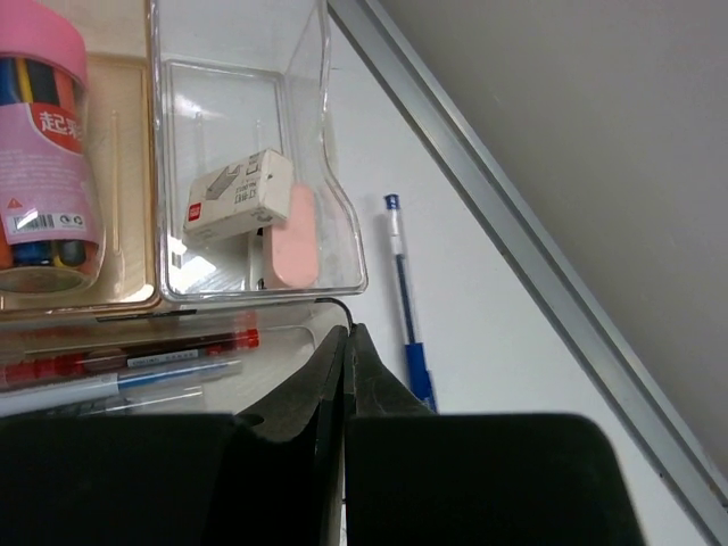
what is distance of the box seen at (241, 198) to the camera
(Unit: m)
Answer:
approx. 0.20 meters
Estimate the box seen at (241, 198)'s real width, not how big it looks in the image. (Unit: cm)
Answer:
approx. 3 centimeters
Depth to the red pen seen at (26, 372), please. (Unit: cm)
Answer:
approx. 18 centimeters
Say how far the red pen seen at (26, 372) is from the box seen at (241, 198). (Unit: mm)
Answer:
approx. 114 millimeters
